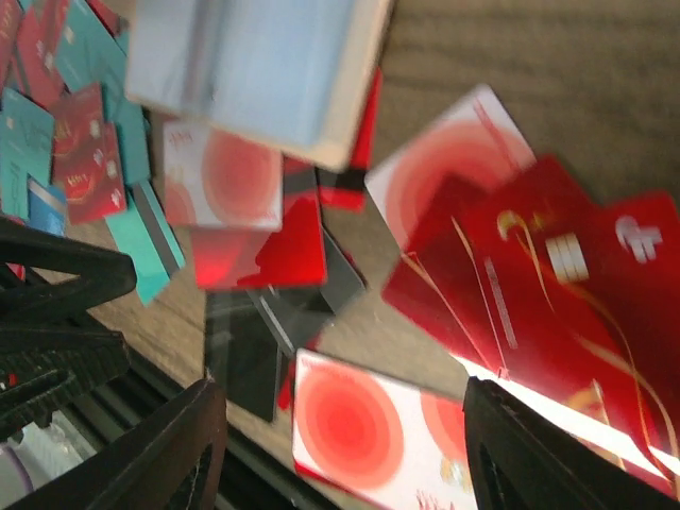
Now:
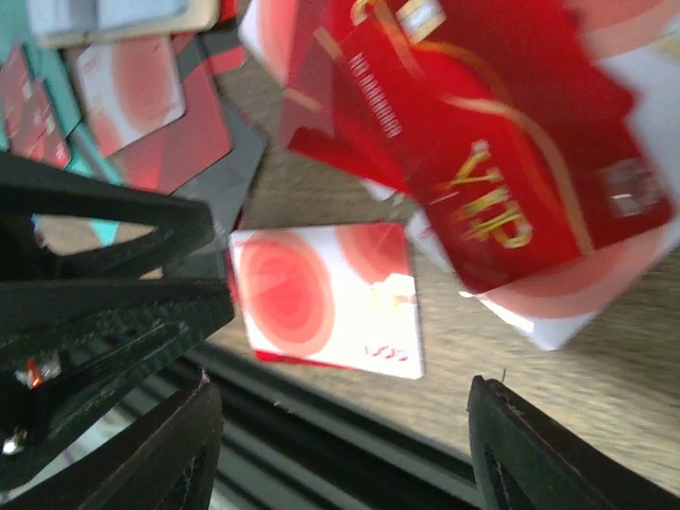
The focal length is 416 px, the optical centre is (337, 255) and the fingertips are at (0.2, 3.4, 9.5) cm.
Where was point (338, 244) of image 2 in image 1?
[420, 409]
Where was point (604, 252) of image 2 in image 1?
out of view
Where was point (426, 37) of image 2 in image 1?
[572, 282]
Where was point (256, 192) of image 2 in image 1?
[339, 325]
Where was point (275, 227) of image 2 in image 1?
[353, 364]
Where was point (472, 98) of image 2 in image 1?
[602, 349]
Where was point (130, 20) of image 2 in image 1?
[250, 127]
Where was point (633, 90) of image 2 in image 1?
out of view
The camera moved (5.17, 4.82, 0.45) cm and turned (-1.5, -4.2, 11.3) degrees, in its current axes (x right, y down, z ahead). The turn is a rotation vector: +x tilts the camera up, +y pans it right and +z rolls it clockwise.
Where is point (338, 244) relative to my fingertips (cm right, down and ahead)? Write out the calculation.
Same point in image 1: (420, 409)
Lens distortion: small
With the camera's turn undone = (420, 409) rotated by (1.5, 4.2, -11.3) degrees = (479, 377)
Parallax in x = 479 - 338 = 141 px
Pixels from centre = 479 - 337 = 142 px
Depth = (focal length × move right - pixels from centre × move ahead) / parallax = (416 × 5.17 - 142 × 0.45) / 141 = (2150.72 - 63.9) / 141 = 2086.82 / 141 = 14.8 cm
Right of the camera = (x - centre x) × depth / focal length = (338 - 337) × 14.8 / 416 = 0.0 cm
Down from the camera = (y - centre y) × depth / focal length = (244 - 255) × 14.8 / 416 = -0.4 cm
Offset = (right, down, depth) - fingertips = (0.0, -0.4, 14.8) - (0.2, 3.4, 9.5) = (-0.2, -3.8, 5.3) cm
Would closing now pinch that exact spot? no
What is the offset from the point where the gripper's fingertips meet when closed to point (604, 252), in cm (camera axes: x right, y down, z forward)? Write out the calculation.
Same point in image 1: out of view, so can't triangulate
Estimated depth ≈ 9.9 cm
Right of the camera = (x - centre x) × depth / focal length = (604 - 337) × 9.9 / 416 = 6.4 cm
Down from the camera = (y - centre y) × depth / focal length = (252 - 255) × 9.9 / 416 = -0.1 cm
Offset = (right, down, depth) - fingertips = (6.4, -0.1, 9.9) - (0.2, 3.4, 9.5) = (6.2, -3.5, 0.4) cm
Would closing now pinch that exact spot? no
